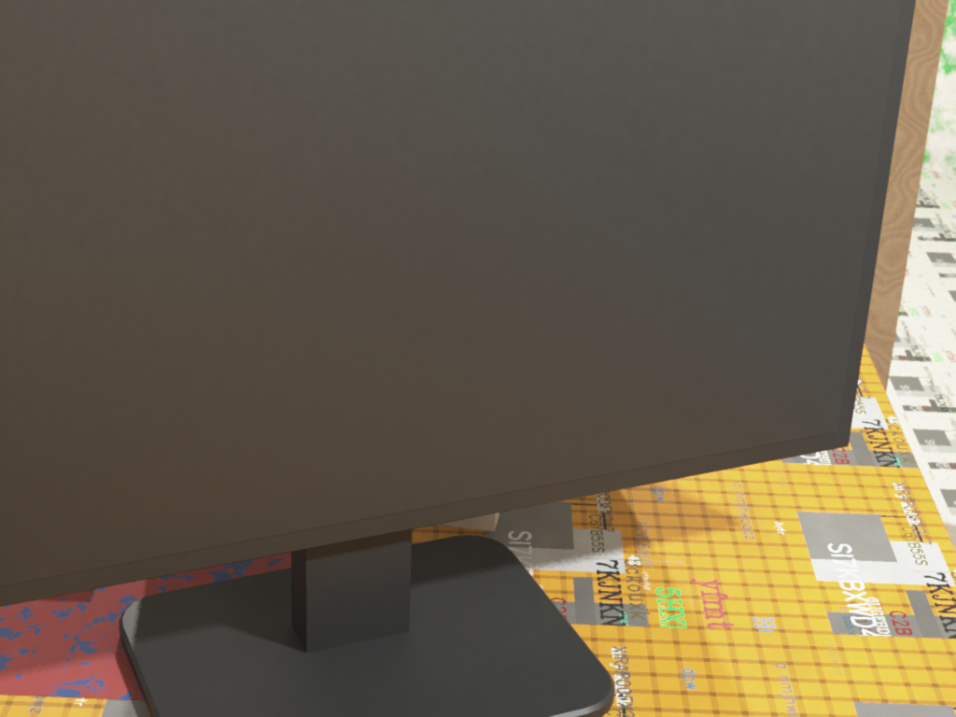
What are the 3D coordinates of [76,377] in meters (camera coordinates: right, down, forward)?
(-0.173, 0.008, 0.737)

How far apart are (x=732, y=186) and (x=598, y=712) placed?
0.264 metres

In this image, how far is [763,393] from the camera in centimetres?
89.6

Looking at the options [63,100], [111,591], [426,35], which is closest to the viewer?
[63,100]

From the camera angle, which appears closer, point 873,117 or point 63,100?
point 63,100

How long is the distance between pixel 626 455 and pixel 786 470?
22.7cm

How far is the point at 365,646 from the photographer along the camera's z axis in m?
0.869

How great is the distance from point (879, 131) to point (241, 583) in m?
0.405

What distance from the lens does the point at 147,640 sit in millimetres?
866

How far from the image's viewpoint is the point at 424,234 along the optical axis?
776 millimetres

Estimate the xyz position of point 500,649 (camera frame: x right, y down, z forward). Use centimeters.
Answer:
(1.2, 14.7, 87.1)

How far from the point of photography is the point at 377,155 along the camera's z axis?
2.459 ft

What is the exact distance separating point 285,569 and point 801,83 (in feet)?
1.223

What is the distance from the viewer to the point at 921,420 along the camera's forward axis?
2.981 meters

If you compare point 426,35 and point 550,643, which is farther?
point 550,643

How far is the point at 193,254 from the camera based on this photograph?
0.735m

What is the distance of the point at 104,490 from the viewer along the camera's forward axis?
30.15 inches

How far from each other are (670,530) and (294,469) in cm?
28.5

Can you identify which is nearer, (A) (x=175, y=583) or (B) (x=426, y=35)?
(B) (x=426, y=35)

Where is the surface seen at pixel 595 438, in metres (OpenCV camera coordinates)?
(0.059, 0.040, 0.864)

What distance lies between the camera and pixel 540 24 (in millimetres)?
754

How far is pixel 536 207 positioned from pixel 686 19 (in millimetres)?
109

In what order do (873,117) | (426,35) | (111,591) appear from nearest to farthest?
(426,35) < (873,117) < (111,591)
